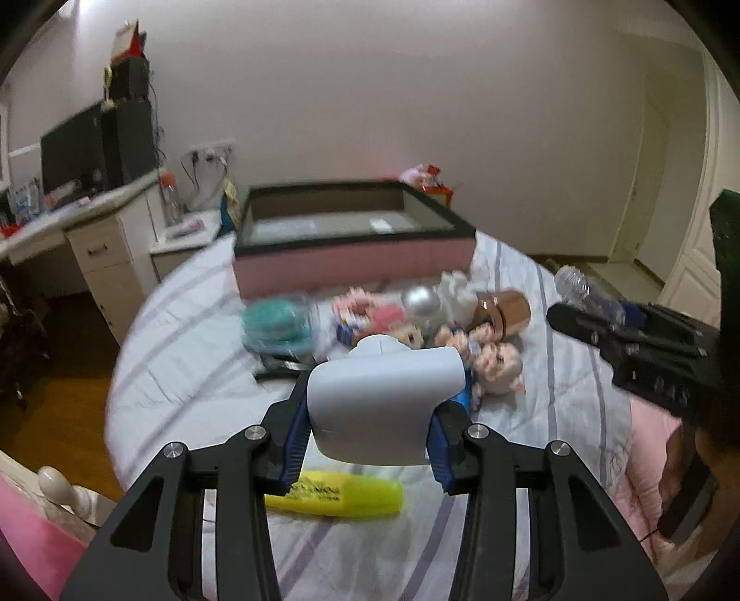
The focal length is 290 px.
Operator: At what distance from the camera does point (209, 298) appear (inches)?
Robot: It's roughly 10.7 inches from the lens.
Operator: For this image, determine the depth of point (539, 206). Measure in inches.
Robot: 68.0 inches or so.
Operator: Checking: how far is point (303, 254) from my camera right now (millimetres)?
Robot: Looks like 273 millimetres.
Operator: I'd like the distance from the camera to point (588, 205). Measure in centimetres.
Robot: Roughly 182.2 centimetres from the viewpoint.
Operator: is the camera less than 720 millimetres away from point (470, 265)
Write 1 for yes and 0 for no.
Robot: 1
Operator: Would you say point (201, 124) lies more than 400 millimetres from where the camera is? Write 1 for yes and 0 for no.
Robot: 1
